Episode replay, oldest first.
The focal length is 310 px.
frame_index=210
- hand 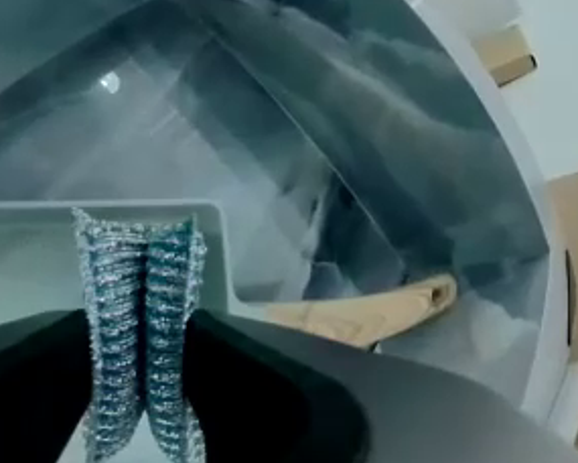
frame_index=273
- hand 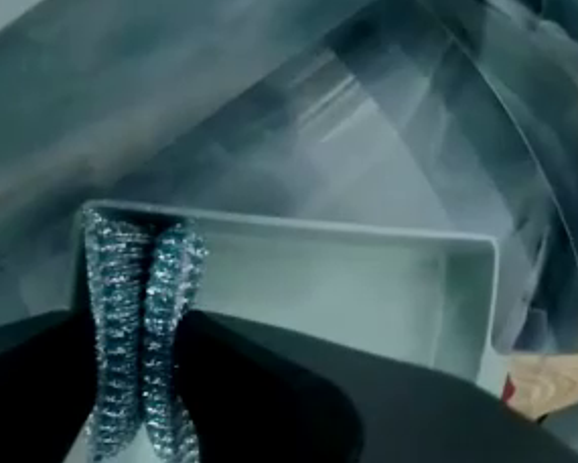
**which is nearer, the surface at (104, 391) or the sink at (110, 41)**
the sink at (110, 41)

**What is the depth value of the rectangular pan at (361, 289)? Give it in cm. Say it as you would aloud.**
seventeen centimetres

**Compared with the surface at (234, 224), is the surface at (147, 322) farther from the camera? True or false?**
false

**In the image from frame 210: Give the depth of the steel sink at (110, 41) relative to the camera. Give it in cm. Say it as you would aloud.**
fifteen centimetres

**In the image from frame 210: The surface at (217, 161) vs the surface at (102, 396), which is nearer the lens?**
the surface at (102, 396)

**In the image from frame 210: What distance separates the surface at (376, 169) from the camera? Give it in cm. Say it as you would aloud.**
twenty-five centimetres

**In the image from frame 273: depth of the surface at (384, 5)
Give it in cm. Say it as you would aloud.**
nineteen centimetres

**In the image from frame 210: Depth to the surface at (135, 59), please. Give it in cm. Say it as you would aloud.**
seventeen centimetres

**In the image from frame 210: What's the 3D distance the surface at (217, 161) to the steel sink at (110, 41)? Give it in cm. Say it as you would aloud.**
eleven centimetres

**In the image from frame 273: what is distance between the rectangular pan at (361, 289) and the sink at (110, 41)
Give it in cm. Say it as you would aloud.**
sixteen centimetres

